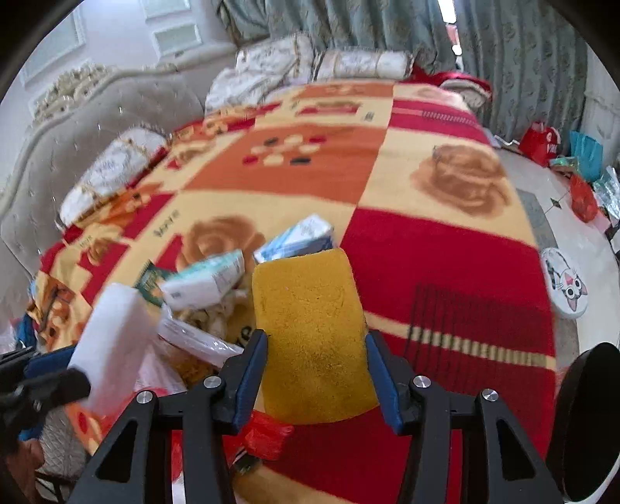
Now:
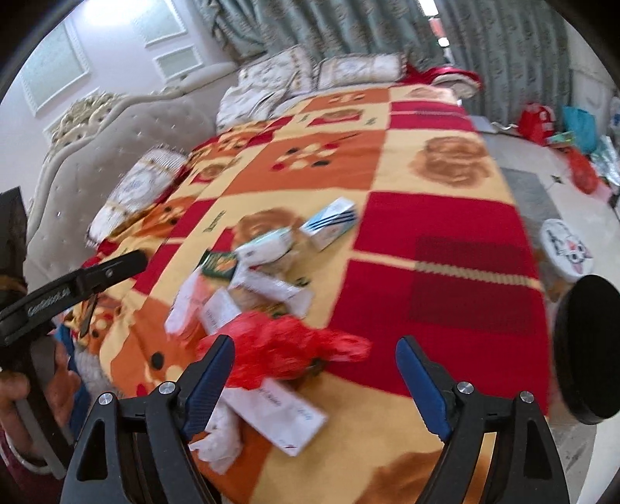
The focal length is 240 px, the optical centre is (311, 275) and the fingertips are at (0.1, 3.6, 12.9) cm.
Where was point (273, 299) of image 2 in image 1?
[203, 361]
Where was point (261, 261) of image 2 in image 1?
[189, 306]
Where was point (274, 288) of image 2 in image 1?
[204, 351]
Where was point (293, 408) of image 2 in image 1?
out of view
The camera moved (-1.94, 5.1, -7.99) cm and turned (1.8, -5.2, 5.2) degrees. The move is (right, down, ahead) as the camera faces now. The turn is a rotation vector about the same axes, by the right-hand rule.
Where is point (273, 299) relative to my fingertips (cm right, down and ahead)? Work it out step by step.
Same point in image 1: (203, 361)
Lens distortion: too large to triangulate
Depth by eye ≈ 23.8 cm
Right of the camera = (x − centre x) × depth ÷ focal length = (273 − 311) × 23.8 ÷ 240 = -3.8 cm
Down from the camera = (y − centre y) × depth ÷ focal length = (299 − 275) × 23.8 ÷ 240 = 2.4 cm
From the fingertips = (right, down, depth) − fingertips = (-3.8, 2.4, 23.8) − (0.1, 3.6, 12.9) = (-3.9, -1.2, 10.9) cm
If I closed now, would that point be between the fingertips? no
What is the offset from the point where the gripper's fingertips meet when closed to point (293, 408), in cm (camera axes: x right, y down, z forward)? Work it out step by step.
Same point in image 1: out of view, so can't triangulate
Depth by eye ≈ 15.9 cm
Right of the camera ≈ -1.4 cm
Down from the camera ≈ 9.9 cm
From the fingertips = (right, down, depth) − fingertips = (-1.4, 9.9, 15.9) − (0.1, 3.6, 12.9) = (-1.5, 6.3, 3.0) cm
If I closed now, would that point be between the fingertips? no
